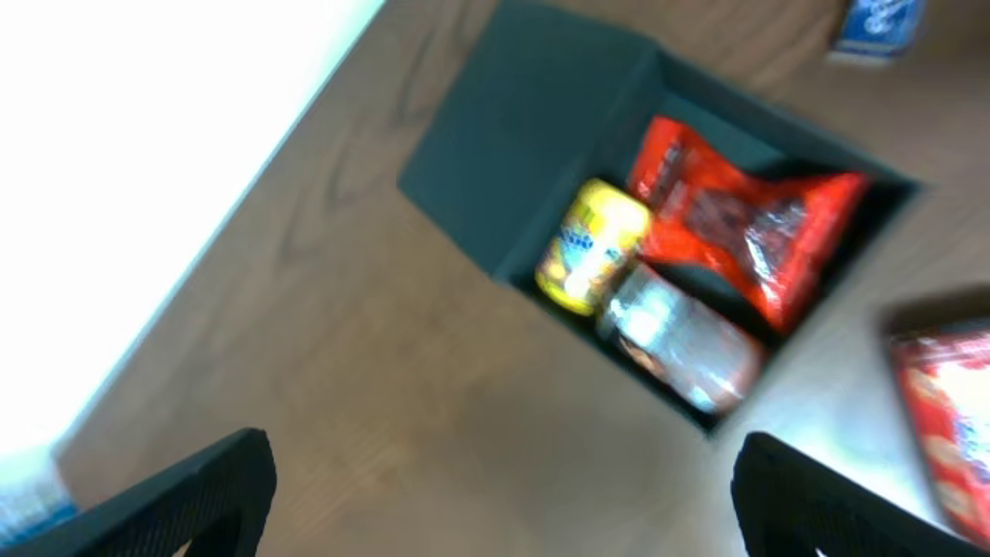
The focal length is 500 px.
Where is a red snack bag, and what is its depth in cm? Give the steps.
Pixel: (747, 226)
Edge pixels: (637, 161), (827, 256)
Apparent size = √((827 - 637)² + (256 - 161)²) = 212 px
Physical size ≈ 15.2 cm
Distance from the camera = focal length · physical size / apparent size = 500 · 15.2 / 212 = 35.8 cm
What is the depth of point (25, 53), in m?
0.392
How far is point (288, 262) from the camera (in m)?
0.560
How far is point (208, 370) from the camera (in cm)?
60.6
